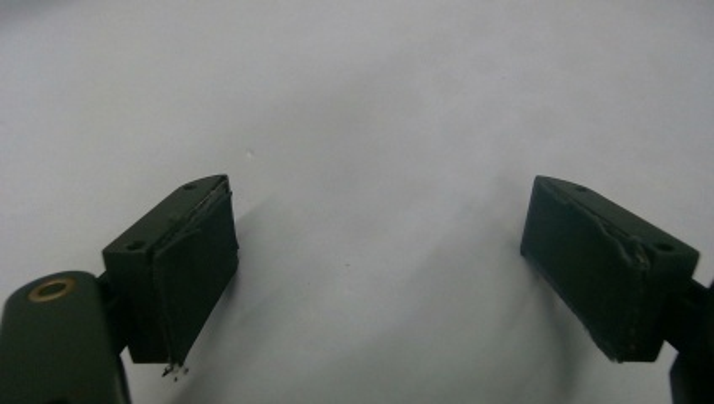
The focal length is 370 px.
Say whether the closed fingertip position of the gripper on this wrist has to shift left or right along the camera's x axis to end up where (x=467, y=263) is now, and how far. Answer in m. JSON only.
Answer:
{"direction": "right", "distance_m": 0.021}

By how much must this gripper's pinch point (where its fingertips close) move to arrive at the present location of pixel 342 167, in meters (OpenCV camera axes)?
(-0.014, -0.013, 0.002)

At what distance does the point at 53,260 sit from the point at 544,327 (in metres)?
0.134

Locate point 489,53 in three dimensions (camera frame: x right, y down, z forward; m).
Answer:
(0.049, -0.055, 0.135)

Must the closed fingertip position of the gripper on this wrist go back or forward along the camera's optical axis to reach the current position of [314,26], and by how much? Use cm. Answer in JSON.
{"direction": "forward", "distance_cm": 2.8}

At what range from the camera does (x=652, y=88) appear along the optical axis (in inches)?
5.05

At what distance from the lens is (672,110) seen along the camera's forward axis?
0.124m

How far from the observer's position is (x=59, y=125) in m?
0.119

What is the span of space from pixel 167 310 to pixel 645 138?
0.145 metres

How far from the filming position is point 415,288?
0.323ft

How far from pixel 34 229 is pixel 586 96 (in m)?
0.180

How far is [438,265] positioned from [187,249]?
64 millimetres

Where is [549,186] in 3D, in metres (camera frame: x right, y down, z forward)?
(0.044, -0.004, 0.082)

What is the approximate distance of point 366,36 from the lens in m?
0.137

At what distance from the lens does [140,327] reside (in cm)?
6.2

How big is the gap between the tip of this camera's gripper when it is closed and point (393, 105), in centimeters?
3.7

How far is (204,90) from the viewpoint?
0.413ft

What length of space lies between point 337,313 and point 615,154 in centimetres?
10.1

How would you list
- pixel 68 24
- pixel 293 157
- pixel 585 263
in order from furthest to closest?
pixel 68 24 → pixel 293 157 → pixel 585 263

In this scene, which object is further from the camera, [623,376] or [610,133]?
[610,133]

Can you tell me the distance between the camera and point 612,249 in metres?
0.065

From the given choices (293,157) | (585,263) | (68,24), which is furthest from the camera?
(68,24)

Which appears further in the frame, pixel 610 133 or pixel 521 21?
pixel 521 21

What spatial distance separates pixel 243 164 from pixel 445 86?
0.073 meters

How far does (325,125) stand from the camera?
0.120 meters

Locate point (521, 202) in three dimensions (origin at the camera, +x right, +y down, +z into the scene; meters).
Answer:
(0.049, 0.000, 0.109)

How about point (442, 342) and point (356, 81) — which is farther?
point (356, 81)
